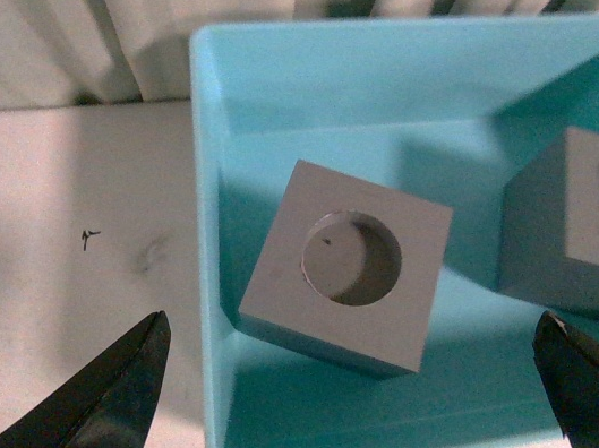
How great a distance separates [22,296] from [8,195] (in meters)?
0.078

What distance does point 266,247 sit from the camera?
0.230 metres

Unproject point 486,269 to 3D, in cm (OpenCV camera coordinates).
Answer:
(13.4, 3.3, 32.3)

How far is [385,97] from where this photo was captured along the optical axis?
33.6cm

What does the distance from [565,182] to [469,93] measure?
11.4 cm

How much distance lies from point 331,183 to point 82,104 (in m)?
0.230

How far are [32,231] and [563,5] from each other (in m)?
0.409

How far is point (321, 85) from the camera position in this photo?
1.029 feet

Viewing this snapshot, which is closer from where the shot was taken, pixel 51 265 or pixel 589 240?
pixel 589 240

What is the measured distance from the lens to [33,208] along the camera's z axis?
31.6 centimetres

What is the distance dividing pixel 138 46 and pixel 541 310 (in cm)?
32.6

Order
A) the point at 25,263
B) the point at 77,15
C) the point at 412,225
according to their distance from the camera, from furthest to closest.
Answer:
the point at 25,263 > the point at 77,15 > the point at 412,225

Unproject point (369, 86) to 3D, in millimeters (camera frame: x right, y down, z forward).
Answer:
(50, -98, 322)

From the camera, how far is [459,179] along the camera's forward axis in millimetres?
354

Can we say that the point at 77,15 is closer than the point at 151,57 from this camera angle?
Yes

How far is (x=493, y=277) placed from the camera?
321 millimetres

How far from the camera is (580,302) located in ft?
0.953

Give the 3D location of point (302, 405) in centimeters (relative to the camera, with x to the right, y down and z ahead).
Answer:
(0.2, 10.8, 26.9)

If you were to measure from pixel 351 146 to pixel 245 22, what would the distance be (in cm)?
12.5

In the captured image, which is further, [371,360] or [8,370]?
[8,370]

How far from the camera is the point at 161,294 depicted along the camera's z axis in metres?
0.299

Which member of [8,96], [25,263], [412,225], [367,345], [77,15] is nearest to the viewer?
[367,345]

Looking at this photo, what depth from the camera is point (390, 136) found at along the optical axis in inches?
14.29
